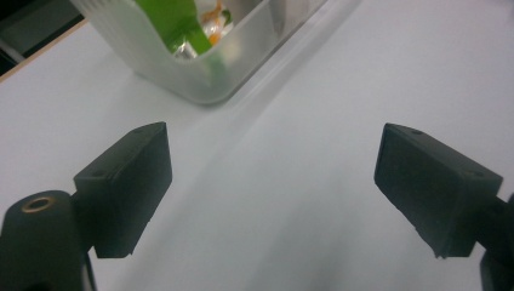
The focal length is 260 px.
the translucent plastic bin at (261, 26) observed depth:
190 millimeters
